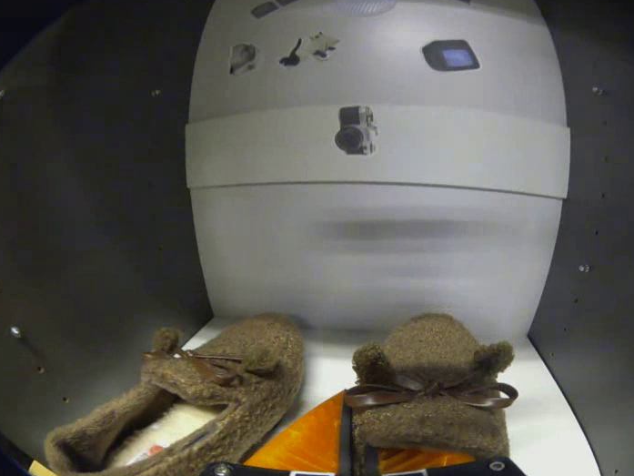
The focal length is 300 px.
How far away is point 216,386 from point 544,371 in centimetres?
24.1

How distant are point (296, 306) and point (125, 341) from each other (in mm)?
159

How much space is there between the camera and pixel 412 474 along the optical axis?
0.172 feet

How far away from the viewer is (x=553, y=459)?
8.1 cm

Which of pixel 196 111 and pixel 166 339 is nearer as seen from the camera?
pixel 166 339

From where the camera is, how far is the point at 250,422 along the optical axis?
11.4cm

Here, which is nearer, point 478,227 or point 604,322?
point 604,322

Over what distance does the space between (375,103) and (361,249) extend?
0.444ft

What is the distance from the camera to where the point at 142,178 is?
203 millimetres

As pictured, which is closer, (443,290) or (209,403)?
(209,403)

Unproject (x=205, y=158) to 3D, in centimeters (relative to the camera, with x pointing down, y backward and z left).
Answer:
(-8.3, -24.9, 10.2)

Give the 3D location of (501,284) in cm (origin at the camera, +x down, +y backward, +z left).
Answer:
(4.2, -21.5, -15.5)

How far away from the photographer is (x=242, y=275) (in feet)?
0.90

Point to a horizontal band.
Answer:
(462, 154)

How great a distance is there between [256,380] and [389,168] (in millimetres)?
186

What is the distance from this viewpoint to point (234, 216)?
10.16 inches

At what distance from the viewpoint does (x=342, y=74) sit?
0.675ft

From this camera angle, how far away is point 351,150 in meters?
0.22

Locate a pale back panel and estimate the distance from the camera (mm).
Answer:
[374, 258], 237 mm
